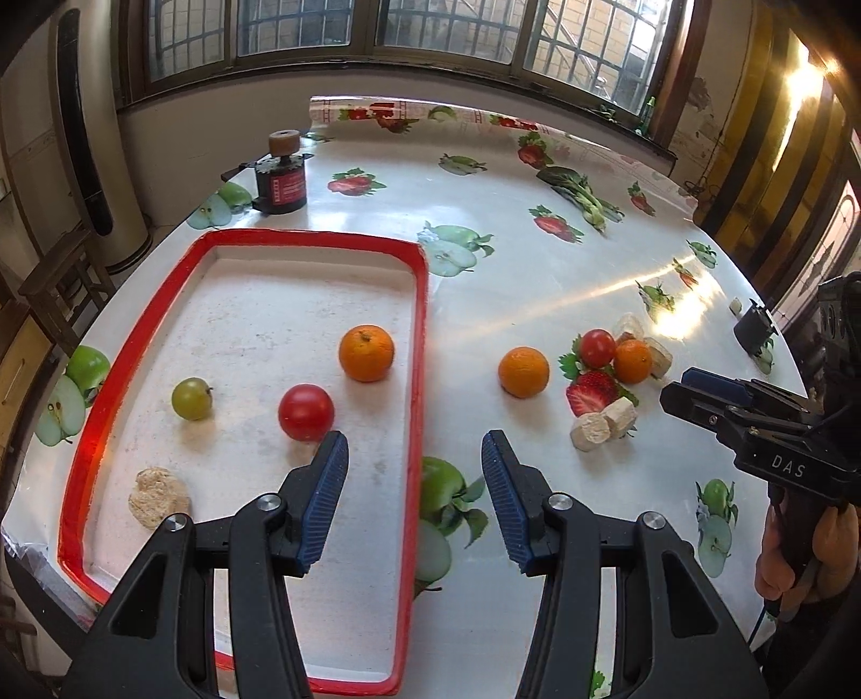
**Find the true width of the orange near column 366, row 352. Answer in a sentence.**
To grasp the orange near column 366, row 352, the gripper must open about 3.4 cm.

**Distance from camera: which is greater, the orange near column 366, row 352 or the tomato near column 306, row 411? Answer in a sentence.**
Of the orange near column 366, row 352 and the tomato near column 306, row 411, the more distant from the viewpoint is the orange.

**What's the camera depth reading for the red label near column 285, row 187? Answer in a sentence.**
The camera sees the red label near column 285, row 187 at a depth of 30.9 cm.

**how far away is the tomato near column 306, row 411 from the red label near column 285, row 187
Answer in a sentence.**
As the crow flies, the red label near column 285, row 187 to the tomato near column 306, row 411 is 26.6 cm.

